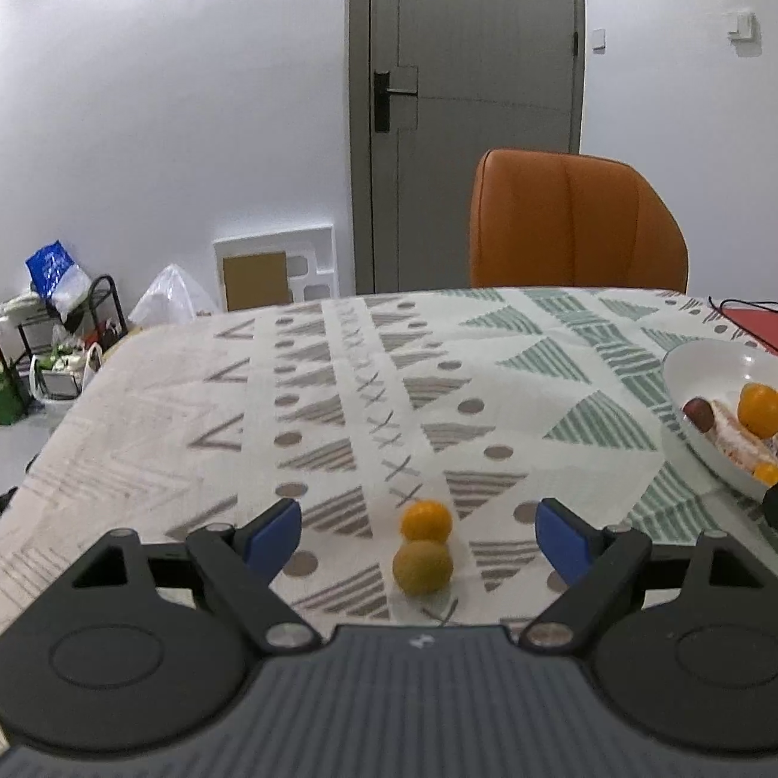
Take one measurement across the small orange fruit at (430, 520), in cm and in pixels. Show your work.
Actual span ≈ 2.6 cm
Edge pixels: (400, 518), (452, 523)
Span in pixels = √((452 − 400)² + (523 − 518)²) = 52 px
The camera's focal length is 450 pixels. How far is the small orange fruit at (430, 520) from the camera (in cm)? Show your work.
Distance = focal length × actual span ÷ span in pixels = 450 × 2.6 ÷ 52 = 22.5 cm
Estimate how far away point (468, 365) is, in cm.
34.9
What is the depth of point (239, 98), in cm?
120.8
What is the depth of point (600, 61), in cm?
119.4
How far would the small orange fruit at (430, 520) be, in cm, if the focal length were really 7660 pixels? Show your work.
Distance = focal length × actual span ÷ span in pixels = 7660 × 2.6 ÷ 52 = 383.0 cm
